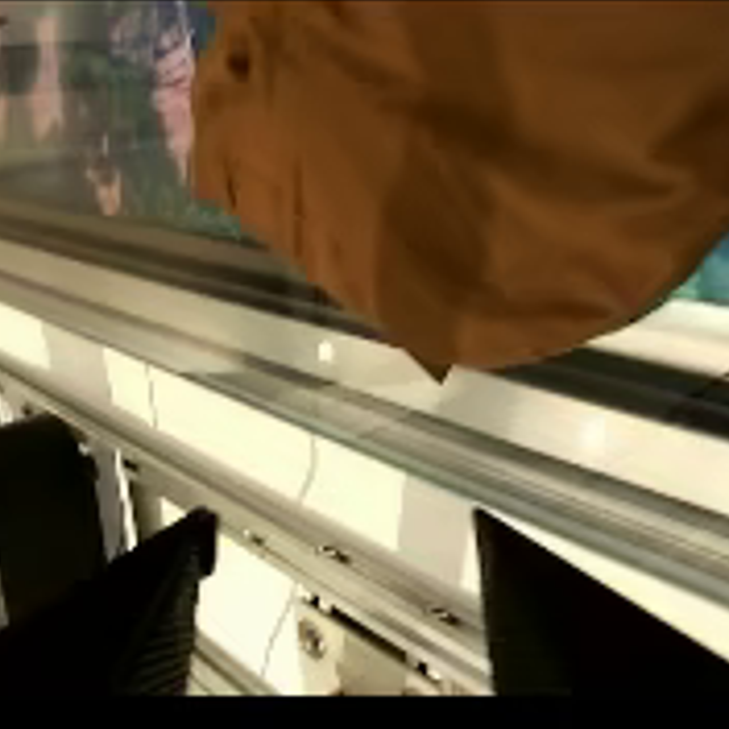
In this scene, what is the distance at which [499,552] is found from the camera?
5.76 inches

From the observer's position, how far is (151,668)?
126 millimetres

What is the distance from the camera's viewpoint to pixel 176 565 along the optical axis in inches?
5.29

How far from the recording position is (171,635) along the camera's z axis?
0.136 meters

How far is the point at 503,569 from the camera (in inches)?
5.65

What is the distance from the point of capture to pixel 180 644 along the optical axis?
143mm
